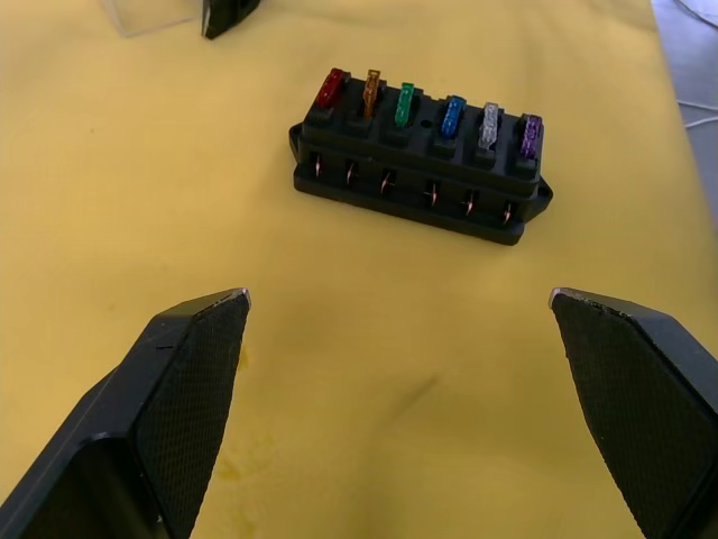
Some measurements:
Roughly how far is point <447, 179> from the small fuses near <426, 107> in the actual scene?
32 mm
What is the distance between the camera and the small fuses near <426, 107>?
174 mm
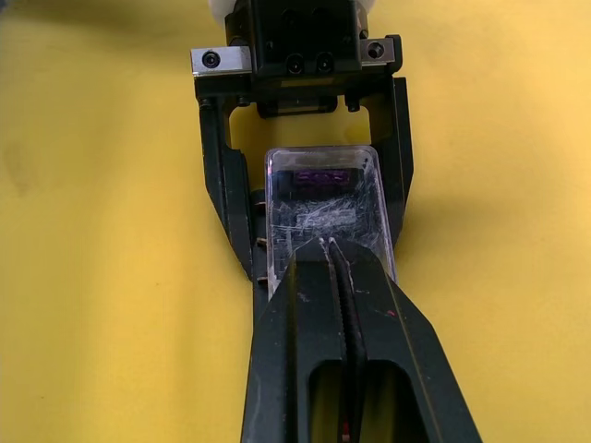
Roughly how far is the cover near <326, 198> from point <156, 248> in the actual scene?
72 mm
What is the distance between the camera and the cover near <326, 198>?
132 mm
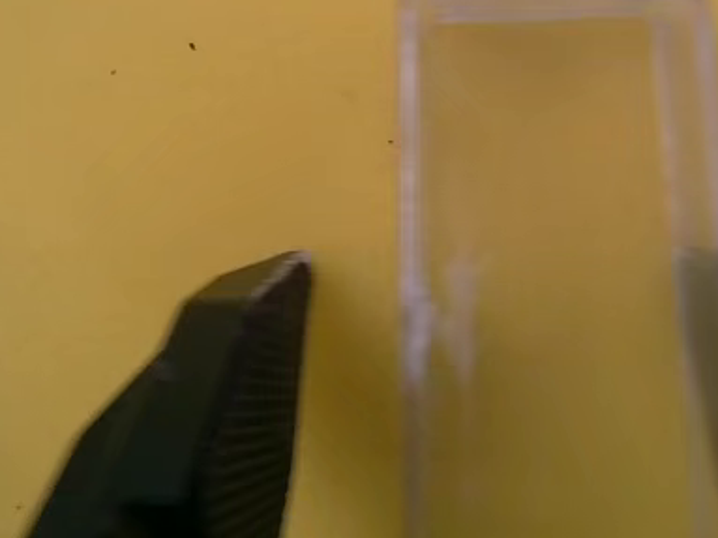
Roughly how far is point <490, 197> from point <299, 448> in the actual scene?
41 mm
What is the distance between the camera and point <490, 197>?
98 mm
